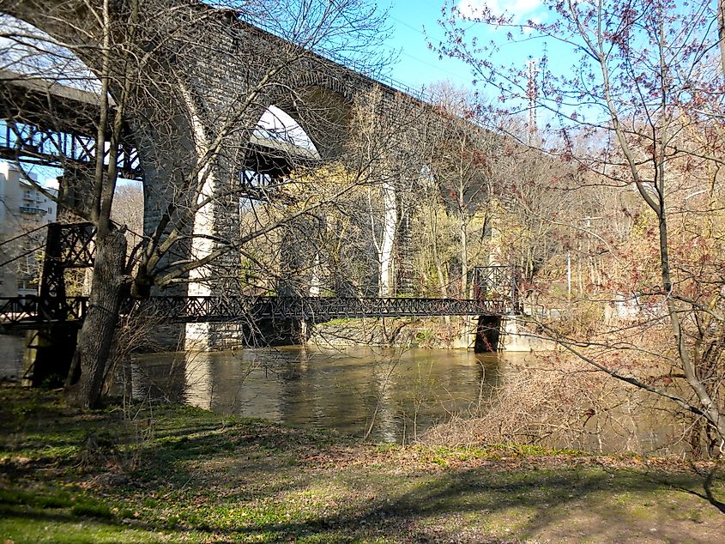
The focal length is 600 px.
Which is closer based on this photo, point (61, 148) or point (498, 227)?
point (61, 148)

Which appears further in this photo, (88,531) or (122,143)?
(122,143)

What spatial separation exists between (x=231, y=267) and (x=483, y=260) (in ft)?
84.5

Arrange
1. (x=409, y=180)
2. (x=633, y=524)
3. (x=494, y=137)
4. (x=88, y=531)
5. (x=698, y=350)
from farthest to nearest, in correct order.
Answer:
(x=409, y=180), (x=698, y=350), (x=494, y=137), (x=633, y=524), (x=88, y=531)

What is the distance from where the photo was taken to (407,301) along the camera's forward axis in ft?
90.8

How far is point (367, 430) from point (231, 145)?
565cm

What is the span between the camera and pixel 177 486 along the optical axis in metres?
5.89

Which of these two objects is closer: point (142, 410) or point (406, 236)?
point (142, 410)

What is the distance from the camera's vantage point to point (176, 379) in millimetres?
16969

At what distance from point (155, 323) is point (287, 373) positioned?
7693mm

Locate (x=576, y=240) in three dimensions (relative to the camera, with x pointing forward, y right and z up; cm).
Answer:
(774, 278, 41)

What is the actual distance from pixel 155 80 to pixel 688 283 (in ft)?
24.2

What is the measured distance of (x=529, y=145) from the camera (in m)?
5.62

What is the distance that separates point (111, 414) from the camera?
341 inches

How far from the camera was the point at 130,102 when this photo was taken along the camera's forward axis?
8.05 meters

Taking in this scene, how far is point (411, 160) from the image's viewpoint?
17766mm

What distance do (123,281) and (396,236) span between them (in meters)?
22.3

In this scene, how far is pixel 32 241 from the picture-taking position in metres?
8.40

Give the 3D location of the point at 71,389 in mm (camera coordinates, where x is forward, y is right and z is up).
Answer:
(9125, -4444, -1789)

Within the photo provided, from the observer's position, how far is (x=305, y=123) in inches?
369

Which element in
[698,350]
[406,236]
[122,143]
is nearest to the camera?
[698,350]

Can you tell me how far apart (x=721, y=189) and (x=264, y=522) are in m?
7.76

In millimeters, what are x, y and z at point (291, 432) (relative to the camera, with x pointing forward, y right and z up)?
(9508, -1134, -2547)
